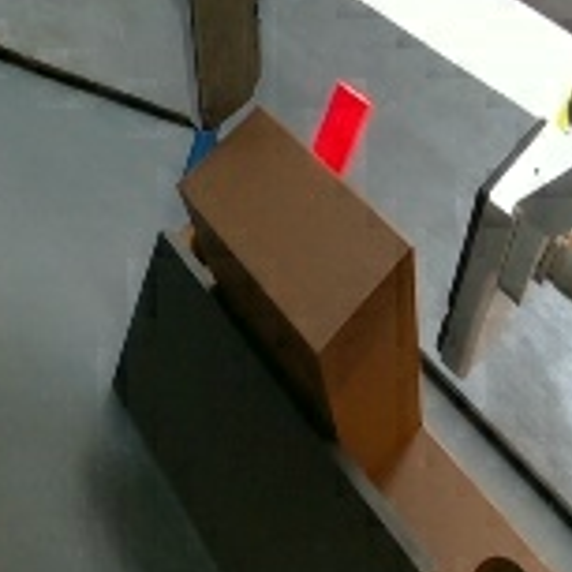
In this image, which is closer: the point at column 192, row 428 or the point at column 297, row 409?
The point at column 297, row 409
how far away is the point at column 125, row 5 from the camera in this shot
48.9cm
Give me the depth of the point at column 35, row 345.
20.7cm
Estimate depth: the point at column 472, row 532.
17.1cm
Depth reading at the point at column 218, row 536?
17.4cm
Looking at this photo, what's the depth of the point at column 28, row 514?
15.5cm
